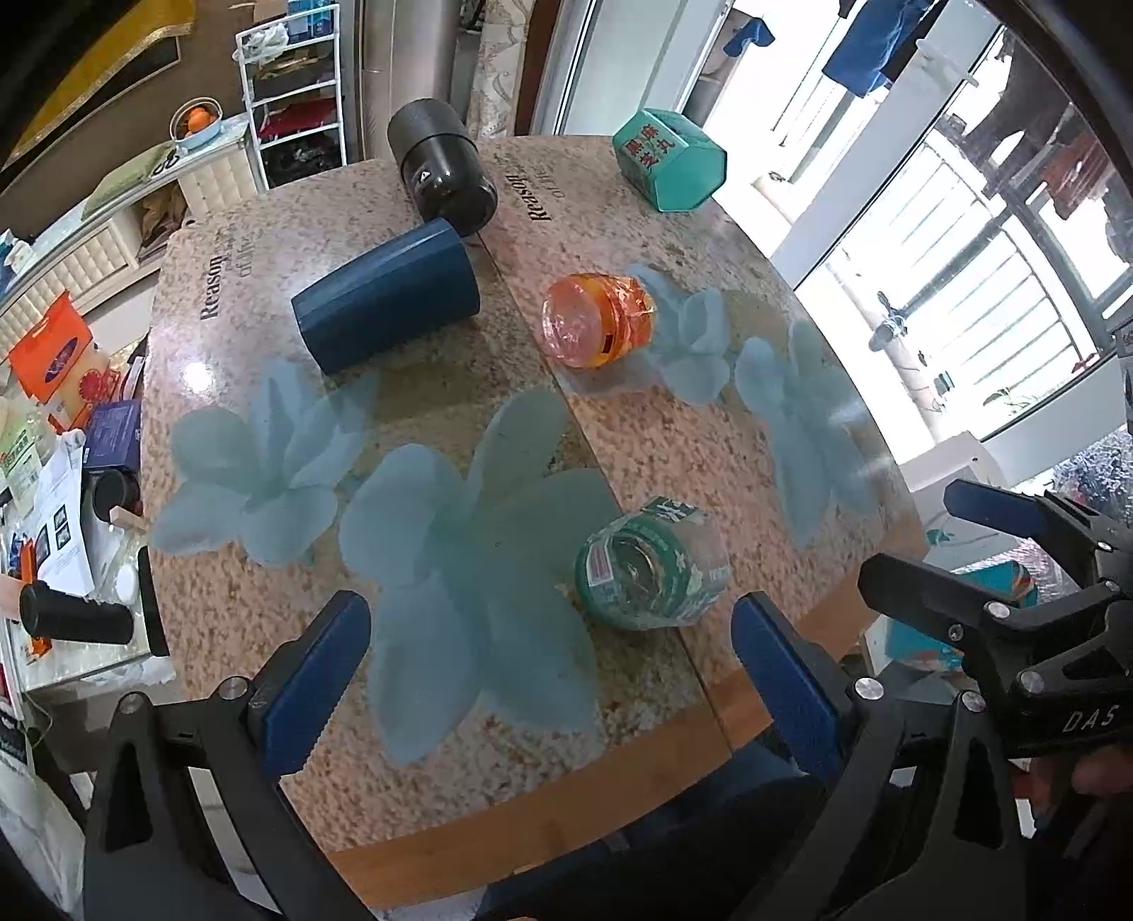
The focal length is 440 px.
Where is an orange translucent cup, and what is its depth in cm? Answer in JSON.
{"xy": [595, 318], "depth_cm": 25.5}
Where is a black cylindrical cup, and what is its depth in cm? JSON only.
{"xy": [440, 166], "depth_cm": 27.9}
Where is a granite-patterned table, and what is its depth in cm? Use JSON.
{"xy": [671, 438], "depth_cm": 30.5}
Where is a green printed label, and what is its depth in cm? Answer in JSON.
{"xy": [653, 564], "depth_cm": 19.2}
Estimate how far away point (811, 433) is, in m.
0.340
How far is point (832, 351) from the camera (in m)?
0.395
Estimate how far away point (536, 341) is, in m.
0.310
